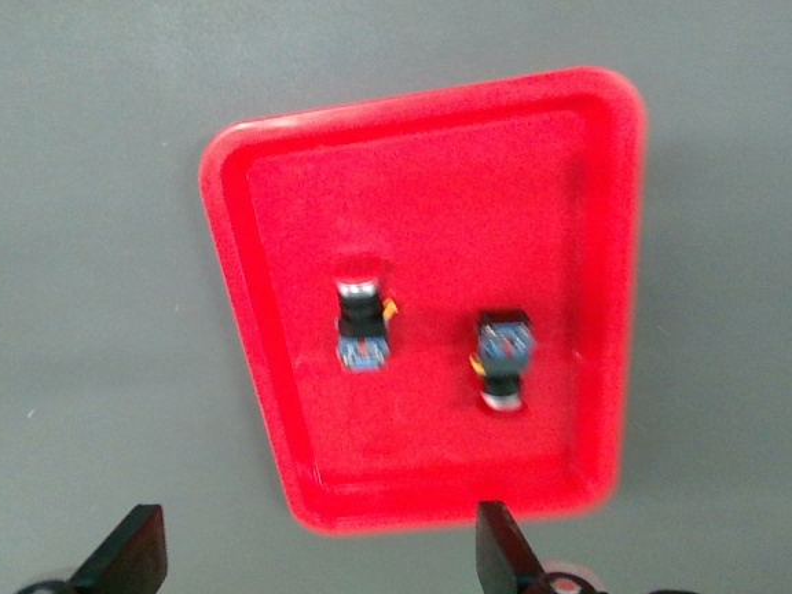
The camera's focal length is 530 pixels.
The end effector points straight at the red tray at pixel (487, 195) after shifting 3.7 inches to the right and 5.4 inches up.
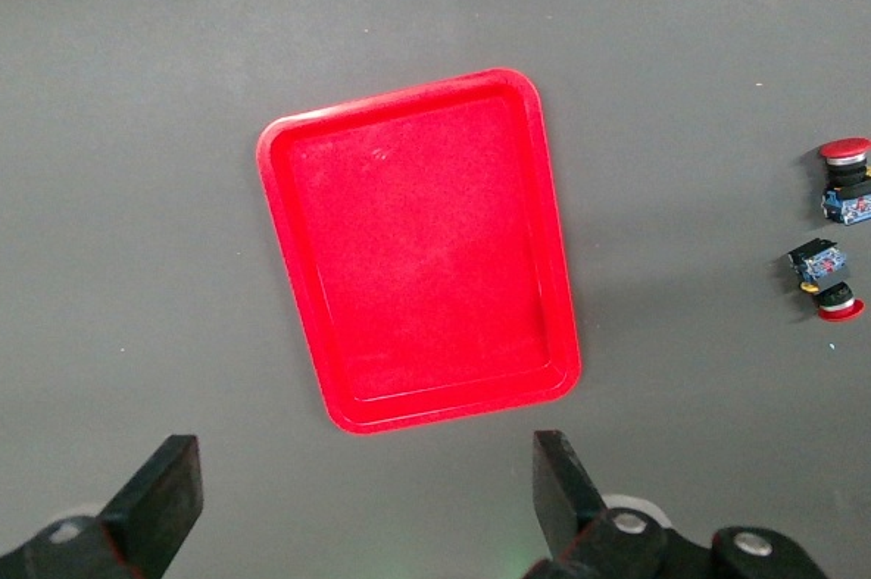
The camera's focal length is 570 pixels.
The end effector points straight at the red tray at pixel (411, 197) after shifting 0.6 inches to the right and 3.3 inches up.
